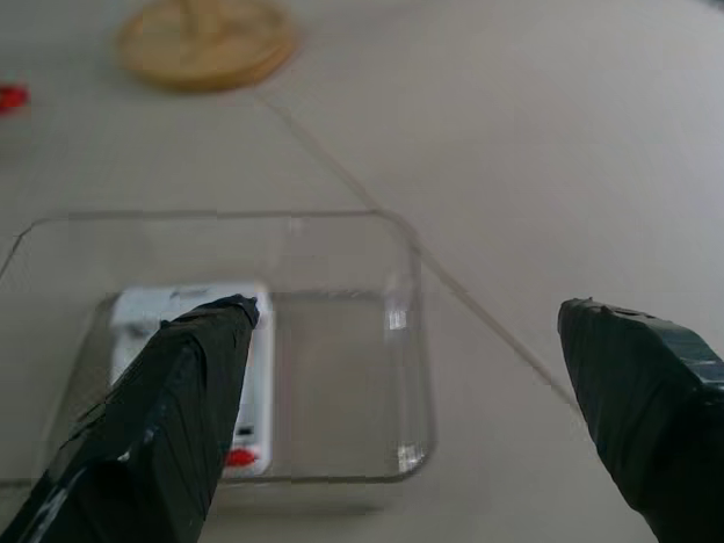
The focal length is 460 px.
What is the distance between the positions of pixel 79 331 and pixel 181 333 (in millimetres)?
168

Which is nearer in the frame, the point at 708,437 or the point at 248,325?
the point at 708,437

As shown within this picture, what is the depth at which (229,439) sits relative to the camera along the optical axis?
8.3 cm

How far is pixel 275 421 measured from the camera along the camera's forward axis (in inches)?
7.15

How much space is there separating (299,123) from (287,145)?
0.023 meters

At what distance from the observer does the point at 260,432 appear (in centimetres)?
17.3

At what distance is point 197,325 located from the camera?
0.256ft

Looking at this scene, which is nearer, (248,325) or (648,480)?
(648,480)

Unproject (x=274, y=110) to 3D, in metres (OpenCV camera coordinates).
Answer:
(-0.059, -0.107, 0.305)

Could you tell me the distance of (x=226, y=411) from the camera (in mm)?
83

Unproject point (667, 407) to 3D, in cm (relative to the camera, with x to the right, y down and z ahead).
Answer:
(4.3, 1.9, 6.4)

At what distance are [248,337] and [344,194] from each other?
0.563ft

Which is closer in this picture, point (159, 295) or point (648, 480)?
point (648, 480)

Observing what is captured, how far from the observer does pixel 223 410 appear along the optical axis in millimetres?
80

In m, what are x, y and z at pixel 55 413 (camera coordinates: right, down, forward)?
(-0.128, 0.059, 0.187)

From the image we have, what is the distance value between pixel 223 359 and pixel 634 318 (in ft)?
0.235

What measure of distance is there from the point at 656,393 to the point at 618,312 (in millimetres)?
20

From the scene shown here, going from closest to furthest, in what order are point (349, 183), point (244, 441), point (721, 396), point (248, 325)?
1. point (721, 396)
2. point (248, 325)
3. point (244, 441)
4. point (349, 183)

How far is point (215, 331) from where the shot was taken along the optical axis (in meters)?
0.079

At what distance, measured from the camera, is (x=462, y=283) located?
0.224 m

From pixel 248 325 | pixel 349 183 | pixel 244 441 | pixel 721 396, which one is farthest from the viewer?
pixel 349 183

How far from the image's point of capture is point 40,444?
0.180 m

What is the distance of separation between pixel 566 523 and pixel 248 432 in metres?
0.111
